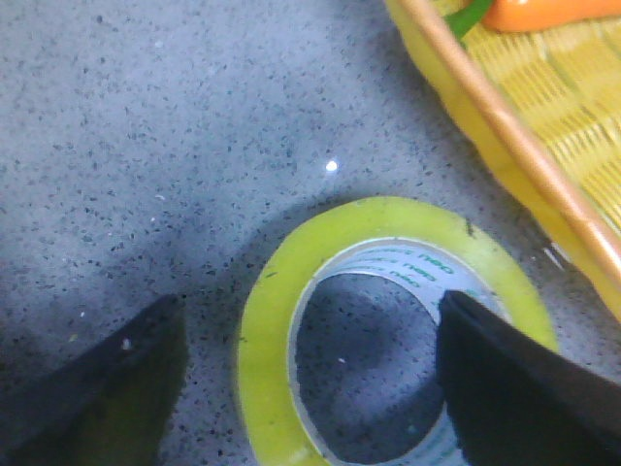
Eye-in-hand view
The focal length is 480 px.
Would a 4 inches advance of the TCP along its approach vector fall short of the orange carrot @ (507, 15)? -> Yep
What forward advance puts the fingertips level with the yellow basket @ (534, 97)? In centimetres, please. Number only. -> 15.1
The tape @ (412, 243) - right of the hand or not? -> Yep
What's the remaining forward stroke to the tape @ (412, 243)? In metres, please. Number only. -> 0.059
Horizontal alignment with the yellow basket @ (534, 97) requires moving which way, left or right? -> right
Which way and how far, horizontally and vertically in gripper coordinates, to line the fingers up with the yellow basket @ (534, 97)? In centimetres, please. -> right 11.6; up 4.1
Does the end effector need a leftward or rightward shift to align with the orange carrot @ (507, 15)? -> right
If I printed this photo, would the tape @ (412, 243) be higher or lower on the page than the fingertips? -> Higher
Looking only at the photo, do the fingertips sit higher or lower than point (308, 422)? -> Higher
